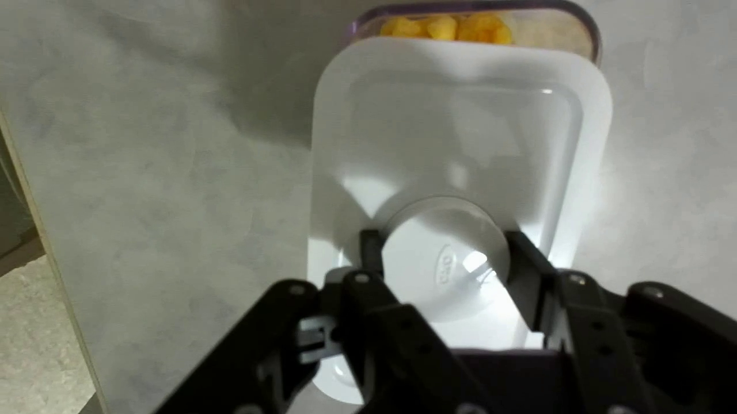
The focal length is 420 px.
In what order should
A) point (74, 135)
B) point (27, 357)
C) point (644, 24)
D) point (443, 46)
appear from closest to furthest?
1. point (443, 46)
2. point (644, 24)
3. point (74, 135)
4. point (27, 357)

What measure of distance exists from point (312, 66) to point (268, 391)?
0.271 metres

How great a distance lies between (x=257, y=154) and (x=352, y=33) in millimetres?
124

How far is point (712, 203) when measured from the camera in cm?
33.2

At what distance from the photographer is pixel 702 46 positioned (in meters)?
0.287

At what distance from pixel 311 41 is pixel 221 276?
23.7cm

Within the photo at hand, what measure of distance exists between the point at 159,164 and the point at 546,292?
0.339 m

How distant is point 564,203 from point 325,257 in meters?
0.104

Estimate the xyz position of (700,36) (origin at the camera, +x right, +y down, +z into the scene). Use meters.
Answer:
(0.222, -0.116, 0.284)

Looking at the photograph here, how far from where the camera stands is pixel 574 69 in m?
0.159

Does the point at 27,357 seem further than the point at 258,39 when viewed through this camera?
Yes

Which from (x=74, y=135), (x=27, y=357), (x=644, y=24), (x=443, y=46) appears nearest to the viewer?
(x=443, y=46)

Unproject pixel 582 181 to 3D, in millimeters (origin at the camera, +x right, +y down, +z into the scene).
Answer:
(89, -12, 176)

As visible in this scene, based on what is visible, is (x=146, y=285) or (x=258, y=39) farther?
(x=146, y=285)

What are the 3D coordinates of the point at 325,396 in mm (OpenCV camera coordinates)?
(-49, 207, 465)

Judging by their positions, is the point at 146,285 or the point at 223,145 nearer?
the point at 223,145

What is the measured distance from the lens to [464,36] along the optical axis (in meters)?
0.270

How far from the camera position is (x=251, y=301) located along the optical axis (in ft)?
1.374

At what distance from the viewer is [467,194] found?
0.176 m

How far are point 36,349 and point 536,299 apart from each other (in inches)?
82.60

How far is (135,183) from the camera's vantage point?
0.375 metres

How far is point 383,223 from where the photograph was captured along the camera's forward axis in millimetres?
178

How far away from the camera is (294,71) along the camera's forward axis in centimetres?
32.0
